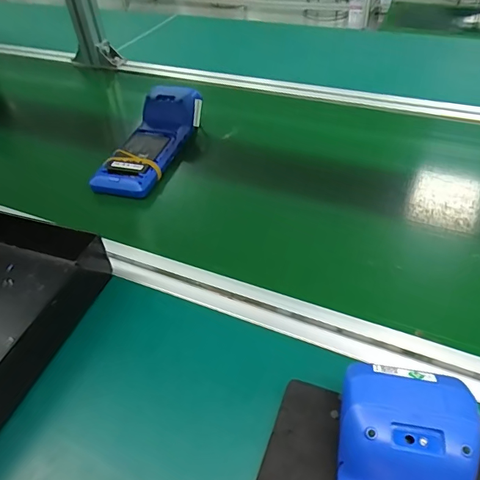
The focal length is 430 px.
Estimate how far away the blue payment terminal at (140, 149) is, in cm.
60.3
